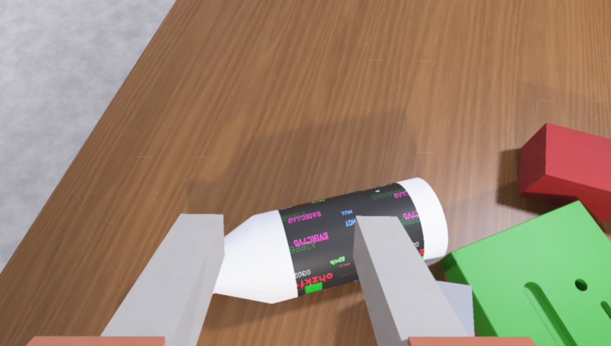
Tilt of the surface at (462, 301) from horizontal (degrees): 0
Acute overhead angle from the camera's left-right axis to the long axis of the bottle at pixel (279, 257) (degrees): 15
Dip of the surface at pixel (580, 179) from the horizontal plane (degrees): 1
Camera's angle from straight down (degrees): 27
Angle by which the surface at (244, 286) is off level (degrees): 57
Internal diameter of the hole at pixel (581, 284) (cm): 0.8
